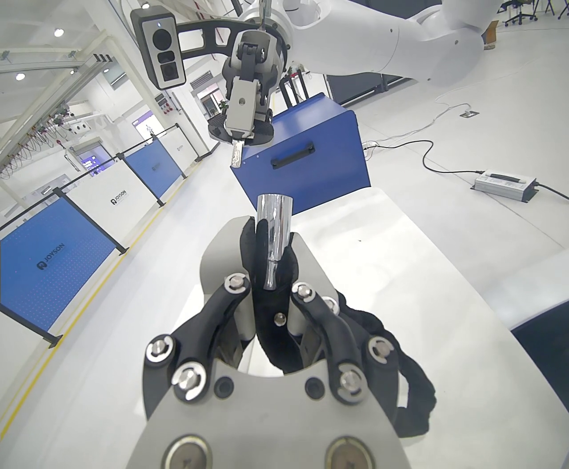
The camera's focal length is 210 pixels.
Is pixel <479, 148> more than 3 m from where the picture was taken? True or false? False.
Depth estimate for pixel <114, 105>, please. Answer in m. 4.78 m.
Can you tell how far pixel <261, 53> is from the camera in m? 0.17 m.
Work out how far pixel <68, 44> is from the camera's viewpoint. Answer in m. 3.48 m.
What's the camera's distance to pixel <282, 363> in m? 0.11 m.
